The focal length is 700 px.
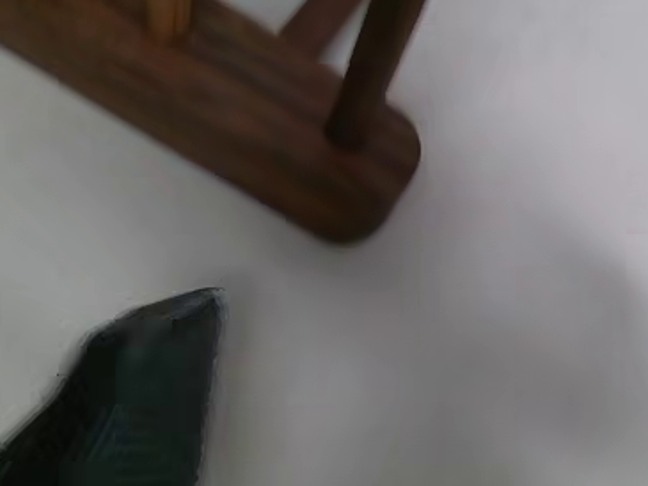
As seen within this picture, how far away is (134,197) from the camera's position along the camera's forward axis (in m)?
0.130

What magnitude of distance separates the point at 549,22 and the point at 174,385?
133mm

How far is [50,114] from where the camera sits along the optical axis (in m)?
0.134

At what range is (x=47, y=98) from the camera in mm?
136

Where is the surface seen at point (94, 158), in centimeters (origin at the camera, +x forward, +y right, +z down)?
(13.2, -4.1, -1.5)

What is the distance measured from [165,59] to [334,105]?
30mm

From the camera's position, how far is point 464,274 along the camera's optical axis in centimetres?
13.3

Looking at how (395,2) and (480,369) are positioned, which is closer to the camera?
(395,2)

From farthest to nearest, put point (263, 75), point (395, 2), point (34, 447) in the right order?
1. point (263, 75)
2. point (395, 2)
3. point (34, 447)

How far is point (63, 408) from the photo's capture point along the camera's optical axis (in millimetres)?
68

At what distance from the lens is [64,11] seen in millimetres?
123

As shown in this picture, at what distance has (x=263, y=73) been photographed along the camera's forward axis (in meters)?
0.124

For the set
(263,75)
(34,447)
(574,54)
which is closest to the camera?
(34,447)

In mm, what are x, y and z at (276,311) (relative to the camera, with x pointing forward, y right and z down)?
(124, -8, 12)

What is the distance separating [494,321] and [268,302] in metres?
0.042

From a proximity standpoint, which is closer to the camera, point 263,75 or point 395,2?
point 395,2

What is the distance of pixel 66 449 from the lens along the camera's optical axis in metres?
0.064

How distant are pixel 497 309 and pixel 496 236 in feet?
0.051

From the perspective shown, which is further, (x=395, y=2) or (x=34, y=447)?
(x=395, y=2)

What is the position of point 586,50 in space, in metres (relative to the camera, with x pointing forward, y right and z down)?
(0.167, 0.064, -0.047)

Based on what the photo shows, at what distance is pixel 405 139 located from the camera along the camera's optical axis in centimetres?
12.4

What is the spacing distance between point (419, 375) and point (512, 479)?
0.024 m
